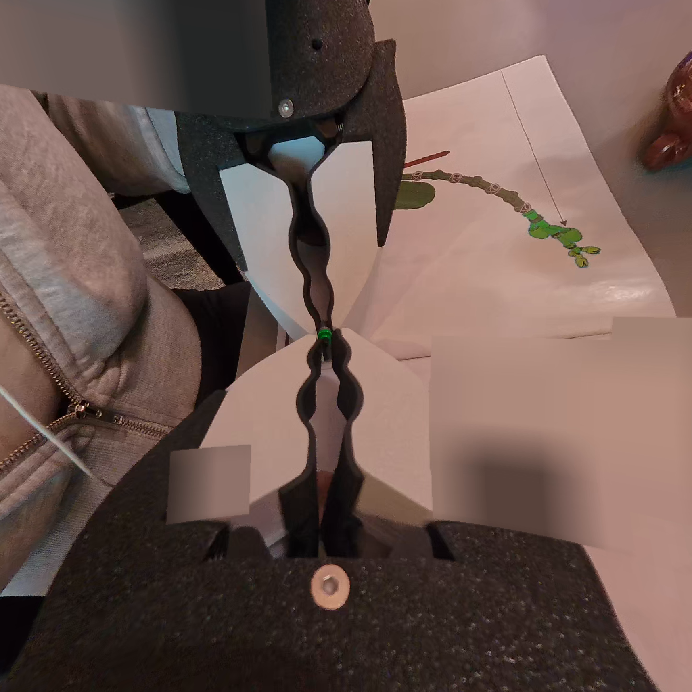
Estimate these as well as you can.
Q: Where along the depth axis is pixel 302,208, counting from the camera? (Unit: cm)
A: 18.2
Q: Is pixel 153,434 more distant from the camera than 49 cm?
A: No
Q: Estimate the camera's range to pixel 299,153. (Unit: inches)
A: 5.9
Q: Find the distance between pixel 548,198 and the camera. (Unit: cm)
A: 17.6
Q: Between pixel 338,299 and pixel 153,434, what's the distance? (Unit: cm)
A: 17.0
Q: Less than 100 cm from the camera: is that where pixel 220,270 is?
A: Yes
